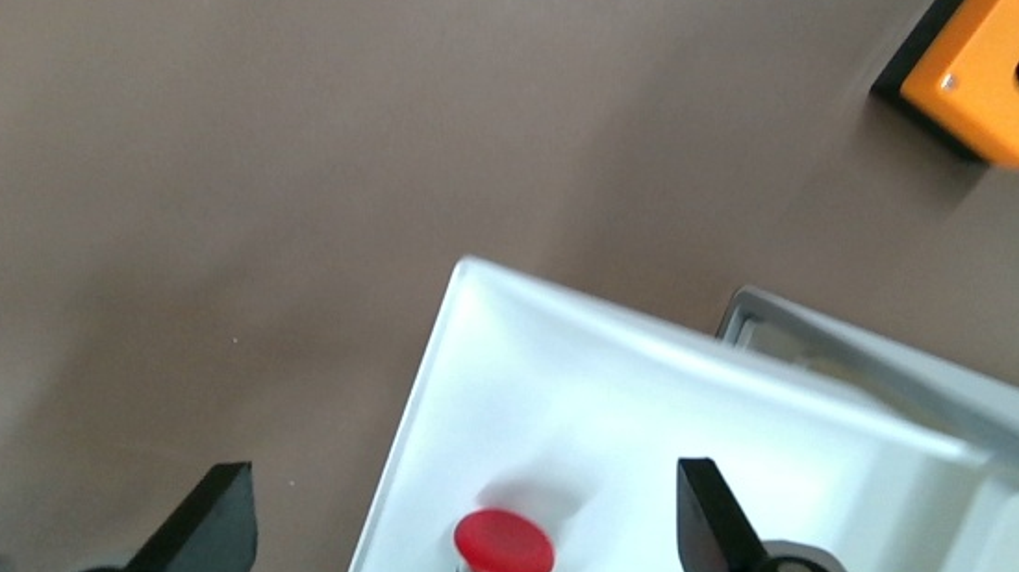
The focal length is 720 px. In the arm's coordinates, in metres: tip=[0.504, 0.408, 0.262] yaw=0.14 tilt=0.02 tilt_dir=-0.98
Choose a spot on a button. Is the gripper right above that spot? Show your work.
Button: pixel (503, 559)
Going straight down, the gripper lands at: (477, 332)
Offset right in the picture ~ 0.008 m
Offset up in the picture ~ -0.078 m
Picture right, in the arm's axes = (cos(yaw), sin(yaw)) = (cos(0.14), sin(0.14)) = (0.990, 0.140)
Picture up, in the arm's axes = (-sin(yaw), cos(yaw)) = (-0.140, 0.990)
Move = offset right * picture right + offset up * picture up = 0.008 * (0.990, 0.140) + (-0.078) * (-0.140, 0.990) = (0.019, -0.076) m
Target = tip + move = (0.504, 0.408) + (0.019, -0.076) = (0.523, 0.332) m
Length of the move = sqrt(0.019**2 + (-0.076)**2) = 0.078 m
Lined up (within 0.02 m)? 0.078 >= 0.02, so no
